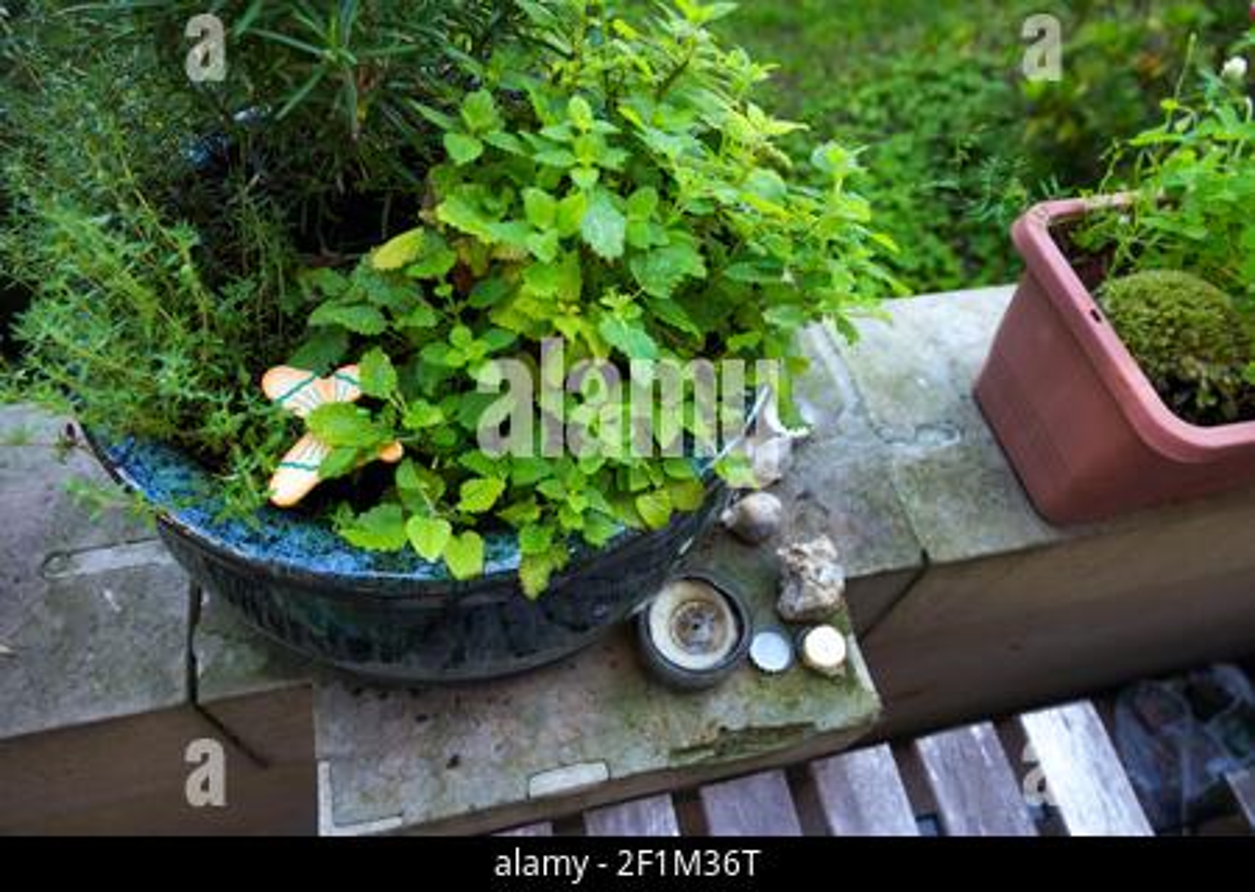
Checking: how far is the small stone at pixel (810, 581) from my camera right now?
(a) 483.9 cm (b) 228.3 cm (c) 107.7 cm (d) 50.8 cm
(c)
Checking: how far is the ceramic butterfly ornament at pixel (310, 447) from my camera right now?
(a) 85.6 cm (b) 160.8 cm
(a)
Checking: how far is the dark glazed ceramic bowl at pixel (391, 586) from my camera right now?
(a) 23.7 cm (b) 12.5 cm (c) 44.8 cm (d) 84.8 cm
(d)
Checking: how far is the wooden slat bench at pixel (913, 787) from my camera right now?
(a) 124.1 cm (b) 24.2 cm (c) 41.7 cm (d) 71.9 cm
(a)
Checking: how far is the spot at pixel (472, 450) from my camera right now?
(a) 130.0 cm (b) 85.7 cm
(b)
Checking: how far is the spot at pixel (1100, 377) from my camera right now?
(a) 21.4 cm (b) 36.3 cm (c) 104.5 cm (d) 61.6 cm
(c)
